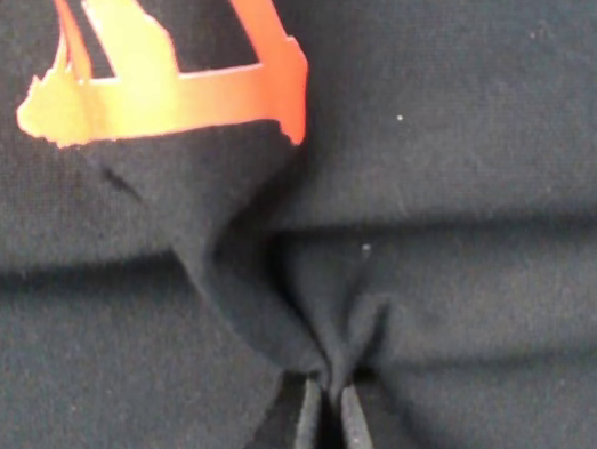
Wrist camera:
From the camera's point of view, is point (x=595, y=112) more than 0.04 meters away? yep
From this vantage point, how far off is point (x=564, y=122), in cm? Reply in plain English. The distance between the lens and point (x=564, y=122) is 9.9 centimeters.
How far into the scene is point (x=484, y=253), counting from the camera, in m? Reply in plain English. The distance from the camera to point (x=484, y=253) is 0.106 meters.
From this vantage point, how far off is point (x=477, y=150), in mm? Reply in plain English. Relative to the camera, point (x=477, y=150) sits at a depth of 99 millimeters.
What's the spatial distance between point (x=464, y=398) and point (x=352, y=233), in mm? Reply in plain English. A string stretched from point (x=464, y=398) to point (x=352, y=233) would measure 32 millimeters.
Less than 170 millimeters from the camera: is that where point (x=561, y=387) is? yep
